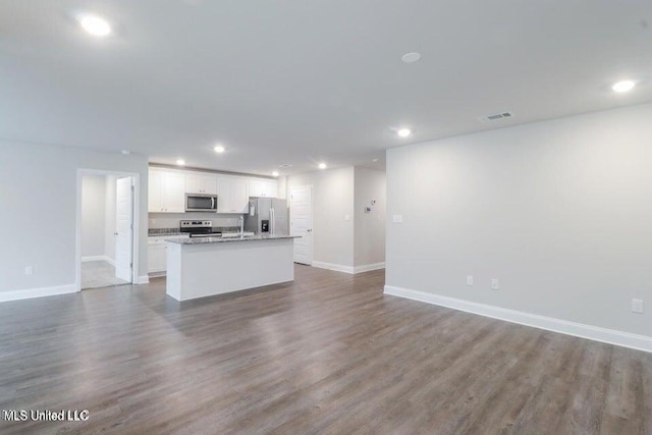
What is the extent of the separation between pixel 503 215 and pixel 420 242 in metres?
1.24

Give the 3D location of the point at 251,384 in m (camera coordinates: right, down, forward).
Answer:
(-0.58, 1.30, 2.44)

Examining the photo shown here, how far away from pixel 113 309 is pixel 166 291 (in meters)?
0.95

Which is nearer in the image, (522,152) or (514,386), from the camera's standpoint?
(514,386)

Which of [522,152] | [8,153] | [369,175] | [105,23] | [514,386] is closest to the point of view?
[105,23]

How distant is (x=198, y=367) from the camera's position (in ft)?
8.86

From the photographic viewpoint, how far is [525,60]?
2346mm

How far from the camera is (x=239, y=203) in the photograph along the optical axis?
8141 millimetres

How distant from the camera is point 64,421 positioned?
1996 mm

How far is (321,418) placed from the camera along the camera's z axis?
6.72 feet

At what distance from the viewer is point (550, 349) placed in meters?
3.13

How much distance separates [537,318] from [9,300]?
741 cm

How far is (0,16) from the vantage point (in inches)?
71.5

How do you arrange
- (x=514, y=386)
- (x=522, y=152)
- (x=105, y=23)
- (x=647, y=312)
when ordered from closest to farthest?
(x=105, y=23) → (x=514, y=386) → (x=647, y=312) → (x=522, y=152)

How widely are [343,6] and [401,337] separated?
3.06 metres

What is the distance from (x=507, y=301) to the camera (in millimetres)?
4020

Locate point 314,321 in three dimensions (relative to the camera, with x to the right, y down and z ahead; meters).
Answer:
(-0.15, 1.29, 3.88)

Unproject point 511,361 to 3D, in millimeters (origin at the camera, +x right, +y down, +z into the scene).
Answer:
(1715, 1325, 2887)

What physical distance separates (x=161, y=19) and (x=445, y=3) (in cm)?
165

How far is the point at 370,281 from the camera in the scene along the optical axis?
618 centimetres

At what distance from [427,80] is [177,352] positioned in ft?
11.1

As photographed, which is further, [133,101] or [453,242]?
[453,242]

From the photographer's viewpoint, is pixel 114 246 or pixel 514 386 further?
pixel 114 246
